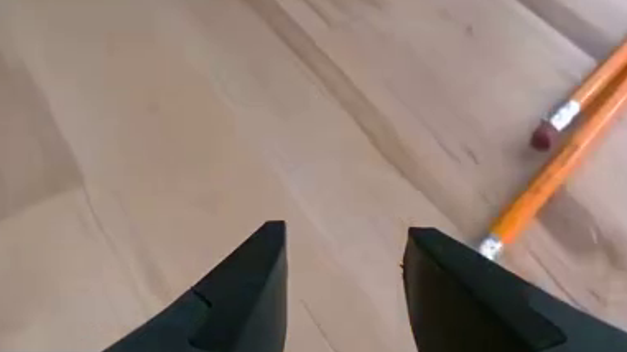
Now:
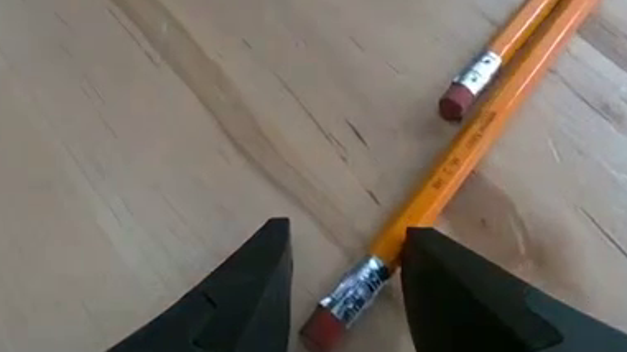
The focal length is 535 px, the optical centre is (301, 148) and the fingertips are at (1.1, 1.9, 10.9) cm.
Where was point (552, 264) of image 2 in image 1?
[620, 259]
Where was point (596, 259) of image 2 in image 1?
out of view
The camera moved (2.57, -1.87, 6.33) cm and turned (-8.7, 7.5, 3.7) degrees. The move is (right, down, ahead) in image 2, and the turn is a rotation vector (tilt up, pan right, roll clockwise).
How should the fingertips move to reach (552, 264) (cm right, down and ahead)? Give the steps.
Match in image 1: (620, 259)
Lens distortion: small
Corrected for the turn = (620, 259) rotated by (8.7, -7.5, -3.7) degrees = (531, 155)
Shift in y = 155 - 264 = -109 px
Pixels from centre = 155 - 148 = 7 px
Depth = (focal length · move down - pixels from centre · move ahead) / shift = (535 · (-1.87) - 7 · 6.33) / (-109) = (-1000.45 - 44.31) / (-109) = -1044.76 / (-109) = 9.6 cm
Right of the camera = (x - centre x) · depth / focal length = (552 - 301) · 9.6 / 535 = 4.5 cm
Down from the camera = (y - centre y) · depth / focal length = (264 - 148) · 9.6 / 535 = 2.1 cm
From the fingertips = (right, down, depth) - fingertips = (4.5, 2.1, 9.6) - (1.1, 1.9, 10.9) = (3.4, 0.2, -1.3) cm
Between the fingers? maybe
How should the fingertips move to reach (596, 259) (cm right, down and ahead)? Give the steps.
Match in image 1: out of view, so can't triangulate
Depth by eye ≈ 9.4 cm
Right of the camera = (x - centre x) · depth / focal length = (596 - 301) · 9.4 / 535 = 5.2 cm
Down from the camera = (y - centre y) · depth / focal length = (259 - 148) · 9.4 / 535 = 2.0 cm
From the fingertips = (right, down, depth) - fingertips = (5.2, 2.0, 9.4) - (1.1, 1.9, 10.9) = (4.1, 0.1, -1.5) cm
Between the fingers? maybe
